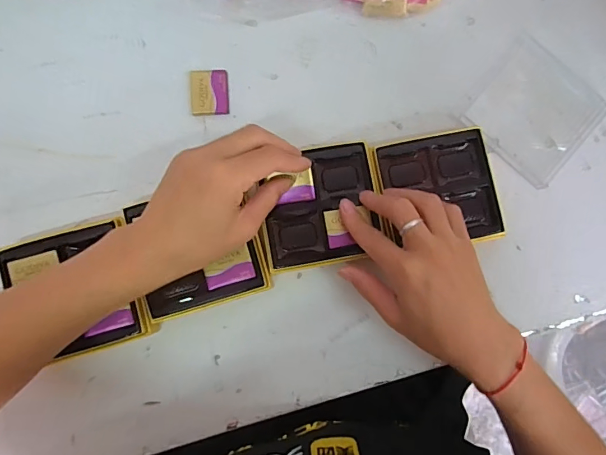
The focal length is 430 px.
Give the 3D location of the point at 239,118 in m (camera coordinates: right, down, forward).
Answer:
(-0.055, -0.097, 0.391)

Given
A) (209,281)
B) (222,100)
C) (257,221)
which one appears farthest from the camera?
(222,100)

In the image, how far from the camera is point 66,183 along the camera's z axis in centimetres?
39.4

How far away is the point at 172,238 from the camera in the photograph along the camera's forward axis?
0.285 metres

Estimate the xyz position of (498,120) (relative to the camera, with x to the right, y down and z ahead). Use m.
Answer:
(0.180, -0.098, 0.376)

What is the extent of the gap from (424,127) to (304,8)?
0.153m

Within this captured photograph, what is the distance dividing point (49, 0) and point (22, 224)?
199 millimetres

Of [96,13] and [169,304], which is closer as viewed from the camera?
[169,304]

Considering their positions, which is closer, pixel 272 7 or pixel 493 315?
pixel 493 315

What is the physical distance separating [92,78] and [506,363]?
41.3 centimetres

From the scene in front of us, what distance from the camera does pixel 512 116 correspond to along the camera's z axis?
377 mm

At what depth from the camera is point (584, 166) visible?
1.213 ft

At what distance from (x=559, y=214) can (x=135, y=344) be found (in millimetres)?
390

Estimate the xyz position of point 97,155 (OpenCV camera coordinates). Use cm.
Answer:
(-17.7, -6.3, 39.6)

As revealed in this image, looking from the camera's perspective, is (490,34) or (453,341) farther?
(490,34)

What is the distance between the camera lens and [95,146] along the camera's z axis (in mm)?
396

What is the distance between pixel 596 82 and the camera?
1.223ft

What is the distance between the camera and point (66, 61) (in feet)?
1.326

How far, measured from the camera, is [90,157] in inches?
15.57

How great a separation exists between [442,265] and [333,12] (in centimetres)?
25.3

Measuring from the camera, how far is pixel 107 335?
350 mm

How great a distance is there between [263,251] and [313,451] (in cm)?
15.2

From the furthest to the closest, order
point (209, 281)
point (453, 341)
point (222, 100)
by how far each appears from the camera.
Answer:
point (222, 100)
point (209, 281)
point (453, 341)
